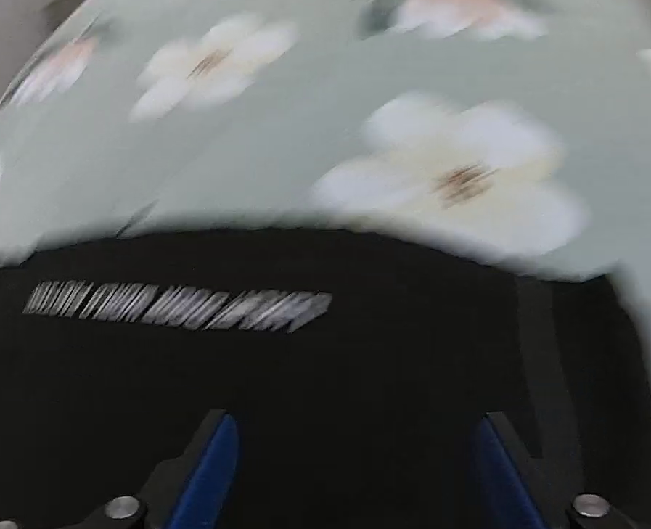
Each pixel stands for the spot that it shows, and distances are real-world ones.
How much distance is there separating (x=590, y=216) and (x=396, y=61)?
0.796 feet

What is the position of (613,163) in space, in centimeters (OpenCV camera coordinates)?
(24.0, -9.1, 31.0)

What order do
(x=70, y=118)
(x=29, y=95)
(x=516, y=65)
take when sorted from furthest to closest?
(x=29, y=95), (x=70, y=118), (x=516, y=65)

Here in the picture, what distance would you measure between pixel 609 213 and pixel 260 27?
0.438m

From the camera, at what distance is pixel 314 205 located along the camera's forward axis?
1.079 feet

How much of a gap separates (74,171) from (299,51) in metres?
0.272

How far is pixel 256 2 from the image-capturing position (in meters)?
0.532

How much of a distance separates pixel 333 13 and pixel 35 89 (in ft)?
1.549

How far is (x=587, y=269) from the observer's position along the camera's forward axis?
0.267m

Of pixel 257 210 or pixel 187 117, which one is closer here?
pixel 257 210

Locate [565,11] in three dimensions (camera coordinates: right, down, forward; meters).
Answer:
(0.298, -0.336, 0.441)

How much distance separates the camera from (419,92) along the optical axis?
0.378 meters

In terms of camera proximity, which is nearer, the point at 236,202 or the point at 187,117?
the point at 236,202

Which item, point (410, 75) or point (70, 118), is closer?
point (410, 75)

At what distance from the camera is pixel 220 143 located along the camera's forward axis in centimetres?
38.5

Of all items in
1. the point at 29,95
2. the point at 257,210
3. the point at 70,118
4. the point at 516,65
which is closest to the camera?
the point at 257,210

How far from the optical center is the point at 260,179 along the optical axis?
13.85 inches

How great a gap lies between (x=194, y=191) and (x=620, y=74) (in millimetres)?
448

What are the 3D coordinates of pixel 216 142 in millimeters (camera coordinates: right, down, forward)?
(-100, -111, 386)

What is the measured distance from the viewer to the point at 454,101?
0.366 meters

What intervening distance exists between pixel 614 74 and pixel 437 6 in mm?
222

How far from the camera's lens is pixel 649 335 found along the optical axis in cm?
23.4

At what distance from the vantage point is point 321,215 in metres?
0.324
